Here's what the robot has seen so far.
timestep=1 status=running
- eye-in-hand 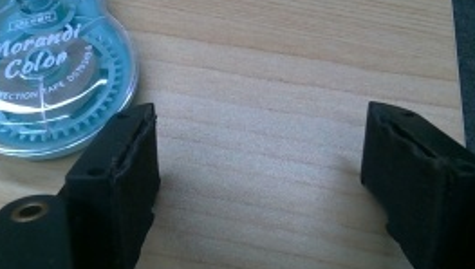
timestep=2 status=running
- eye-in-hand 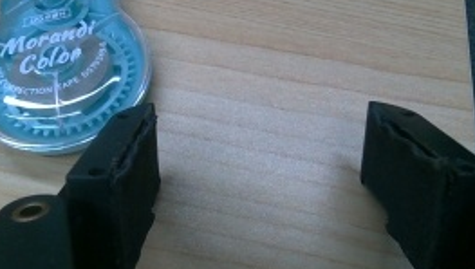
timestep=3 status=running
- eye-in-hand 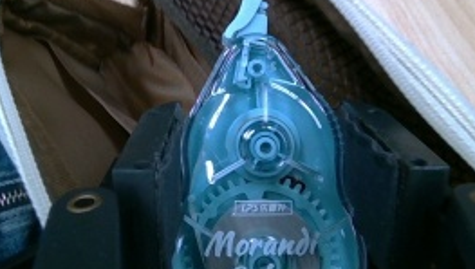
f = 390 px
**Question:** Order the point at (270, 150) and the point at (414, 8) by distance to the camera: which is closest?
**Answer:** the point at (270, 150)

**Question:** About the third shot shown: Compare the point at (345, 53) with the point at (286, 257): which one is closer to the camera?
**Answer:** the point at (286, 257)

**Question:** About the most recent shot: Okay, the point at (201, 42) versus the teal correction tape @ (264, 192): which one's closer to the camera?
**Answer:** the teal correction tape @ (264, 192)

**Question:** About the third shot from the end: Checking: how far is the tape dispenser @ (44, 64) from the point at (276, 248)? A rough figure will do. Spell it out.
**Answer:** eighty millimetres

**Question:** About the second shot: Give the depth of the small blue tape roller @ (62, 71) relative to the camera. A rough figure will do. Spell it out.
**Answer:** one hundred six millimetres

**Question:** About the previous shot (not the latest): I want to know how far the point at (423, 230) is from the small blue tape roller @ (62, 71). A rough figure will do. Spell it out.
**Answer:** ninety-five millimetres

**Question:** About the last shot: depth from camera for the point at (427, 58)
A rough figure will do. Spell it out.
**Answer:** two hundred fourteen millimetres

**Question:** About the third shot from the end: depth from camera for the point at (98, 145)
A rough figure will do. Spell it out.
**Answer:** seventy-three millimetres

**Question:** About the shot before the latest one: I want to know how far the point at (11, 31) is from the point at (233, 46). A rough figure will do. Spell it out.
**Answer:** sixty-nine millimetres

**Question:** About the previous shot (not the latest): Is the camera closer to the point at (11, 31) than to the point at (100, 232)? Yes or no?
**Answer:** no

